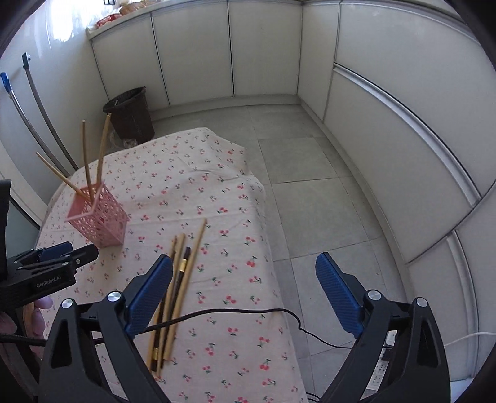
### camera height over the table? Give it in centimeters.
The lens's height over the table is 27.1 centimetres.

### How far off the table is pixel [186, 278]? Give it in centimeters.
Pixel [186, 278] is 0.0 centimetres above the table.

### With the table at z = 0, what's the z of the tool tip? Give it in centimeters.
The tool tip's height over the table is 14.5 centimetres.

